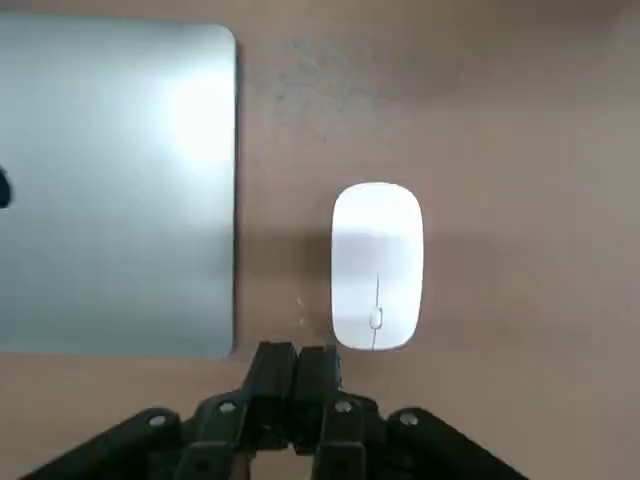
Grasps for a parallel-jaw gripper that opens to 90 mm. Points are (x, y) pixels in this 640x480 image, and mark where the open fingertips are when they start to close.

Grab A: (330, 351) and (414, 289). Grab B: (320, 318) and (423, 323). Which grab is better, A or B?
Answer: B

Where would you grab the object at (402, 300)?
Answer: [[314, 266], [436, 265]]

